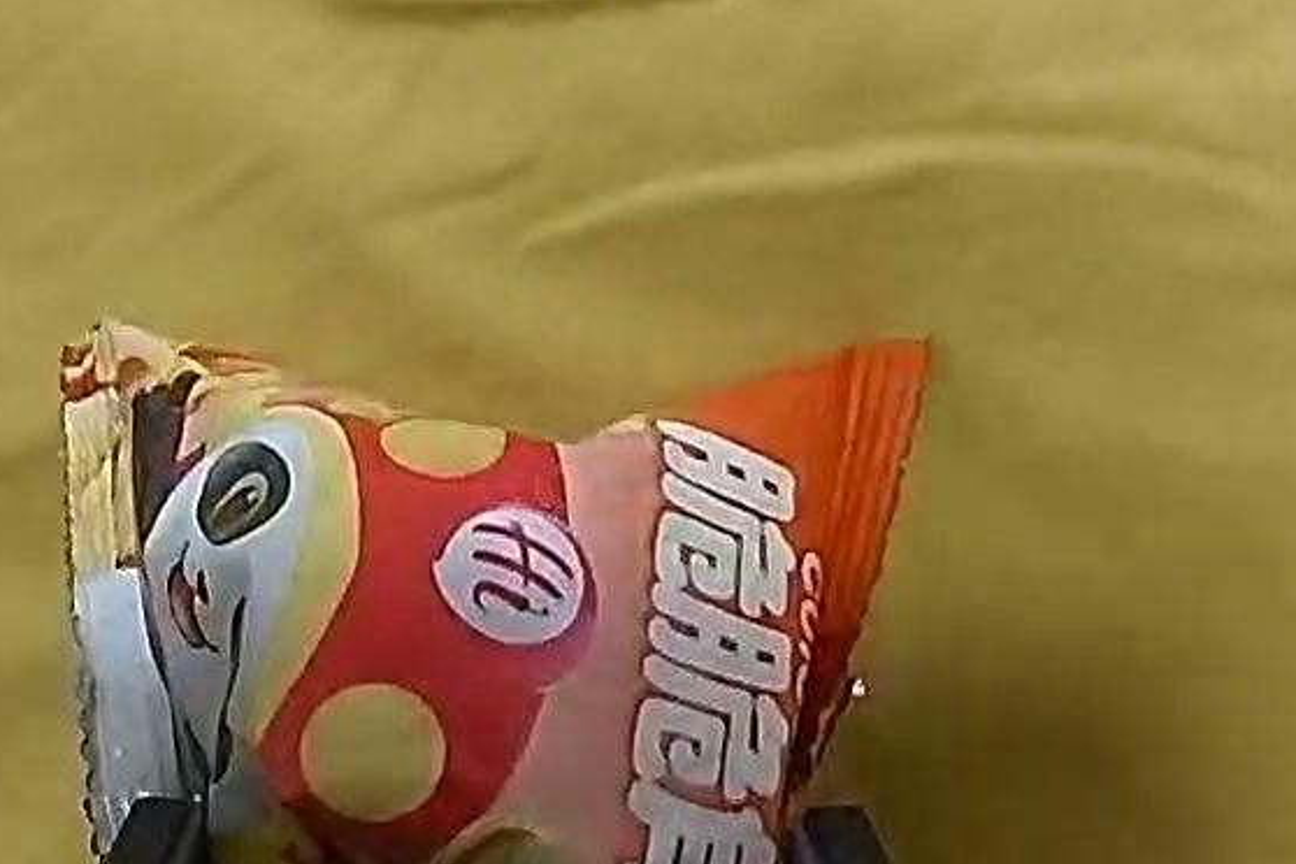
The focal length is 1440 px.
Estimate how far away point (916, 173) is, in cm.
13.8
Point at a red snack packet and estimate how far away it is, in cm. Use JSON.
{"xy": [498, 693], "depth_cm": 10.3}
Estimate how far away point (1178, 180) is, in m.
0.13
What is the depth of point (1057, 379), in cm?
13.6
